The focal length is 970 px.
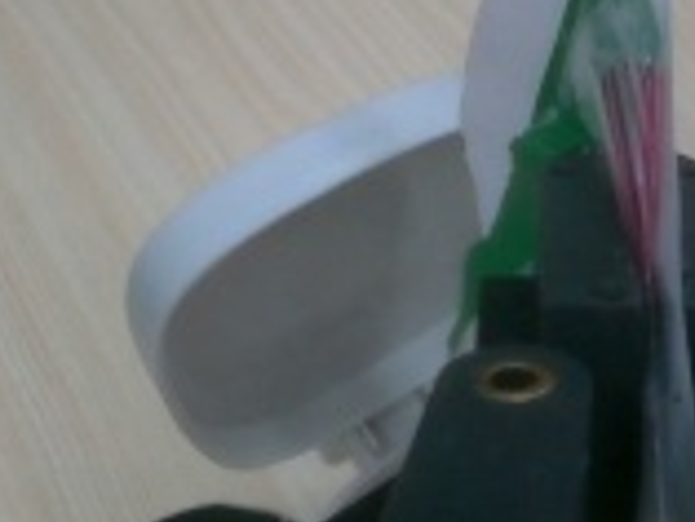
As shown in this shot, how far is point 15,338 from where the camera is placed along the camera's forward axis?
0.333 m

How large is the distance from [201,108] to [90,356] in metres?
0.101

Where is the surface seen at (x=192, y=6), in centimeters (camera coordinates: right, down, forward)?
(-6.1, -10.4, 39.9)

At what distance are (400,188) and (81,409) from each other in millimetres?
200

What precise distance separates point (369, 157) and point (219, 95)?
0.247 metres

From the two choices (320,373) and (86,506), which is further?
(86,506)

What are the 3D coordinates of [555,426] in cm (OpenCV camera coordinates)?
(1.4, 1.1, 6.6)

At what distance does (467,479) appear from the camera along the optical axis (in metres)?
0.062

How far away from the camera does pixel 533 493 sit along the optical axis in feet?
0.198

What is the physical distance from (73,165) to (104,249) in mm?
39

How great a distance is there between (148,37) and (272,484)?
18.7cm

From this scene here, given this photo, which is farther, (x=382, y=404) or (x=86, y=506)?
(x=86, y=506)

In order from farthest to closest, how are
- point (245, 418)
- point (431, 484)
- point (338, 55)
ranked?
point (338, 55) > point (245, 418) > point (431, 484)

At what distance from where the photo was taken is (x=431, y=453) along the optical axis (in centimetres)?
6.5

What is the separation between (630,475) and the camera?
0.259 feet

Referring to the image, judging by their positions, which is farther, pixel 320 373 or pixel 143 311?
pixel 320 373

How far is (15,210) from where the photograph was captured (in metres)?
0.357

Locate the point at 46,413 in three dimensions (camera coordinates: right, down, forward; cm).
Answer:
(-8.9, 4.5, 32.0)

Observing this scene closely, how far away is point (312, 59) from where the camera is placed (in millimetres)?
383

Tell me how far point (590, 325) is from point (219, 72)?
1.052 feet

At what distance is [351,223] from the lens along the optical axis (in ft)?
0.487

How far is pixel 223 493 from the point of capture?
30.3cm

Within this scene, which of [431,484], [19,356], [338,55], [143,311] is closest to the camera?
[431,484]
